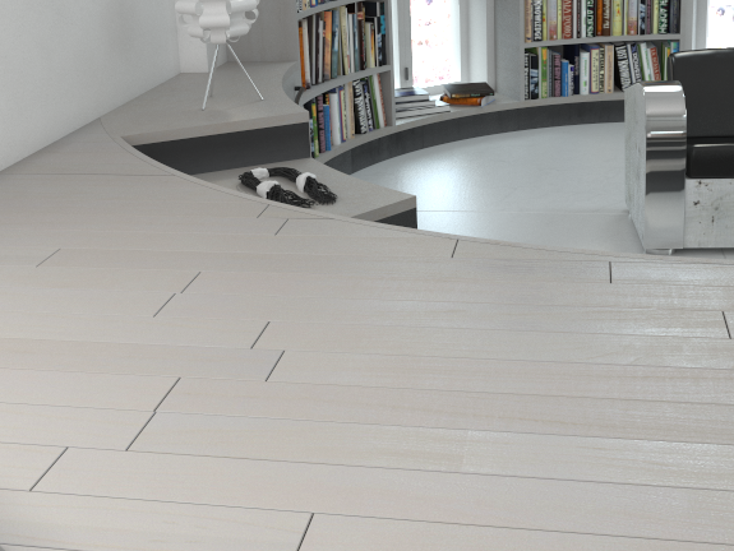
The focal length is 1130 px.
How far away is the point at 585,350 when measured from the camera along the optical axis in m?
2.06

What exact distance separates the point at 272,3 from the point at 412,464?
3.69 meters

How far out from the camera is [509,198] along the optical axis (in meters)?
5.32

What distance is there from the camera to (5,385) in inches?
79.3

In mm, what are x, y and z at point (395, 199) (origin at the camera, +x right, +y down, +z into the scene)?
(89, -241, 3585)

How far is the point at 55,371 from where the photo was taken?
6.76 feet

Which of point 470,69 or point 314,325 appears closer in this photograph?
point 314,325

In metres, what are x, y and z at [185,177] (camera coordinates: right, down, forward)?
(-0.53, -0.29, 3.28)

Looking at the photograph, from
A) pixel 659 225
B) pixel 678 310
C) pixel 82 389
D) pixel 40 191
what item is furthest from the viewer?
pixel 659 225

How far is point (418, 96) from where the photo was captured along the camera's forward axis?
20.7ft

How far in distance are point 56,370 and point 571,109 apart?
501 cm

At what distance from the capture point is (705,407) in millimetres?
1841

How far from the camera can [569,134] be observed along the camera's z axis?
6.44m

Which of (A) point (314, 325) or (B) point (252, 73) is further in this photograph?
(B) point (252, 73)

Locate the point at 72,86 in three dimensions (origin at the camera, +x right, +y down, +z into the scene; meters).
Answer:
(-1.04, -0.66, 3.91)

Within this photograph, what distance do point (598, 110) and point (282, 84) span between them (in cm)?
258

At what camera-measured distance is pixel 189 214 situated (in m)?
2.93

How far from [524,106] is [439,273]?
4265 millimetres

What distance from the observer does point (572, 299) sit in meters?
2.29

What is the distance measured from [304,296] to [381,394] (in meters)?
0.49

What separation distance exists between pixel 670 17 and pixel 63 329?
508 centimetres

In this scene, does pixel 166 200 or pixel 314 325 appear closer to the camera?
pixel 314 325

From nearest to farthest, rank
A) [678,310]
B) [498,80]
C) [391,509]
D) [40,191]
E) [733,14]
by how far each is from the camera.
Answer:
[391,509]
[678,310]
[40,191]
[498,80]
[733,14]
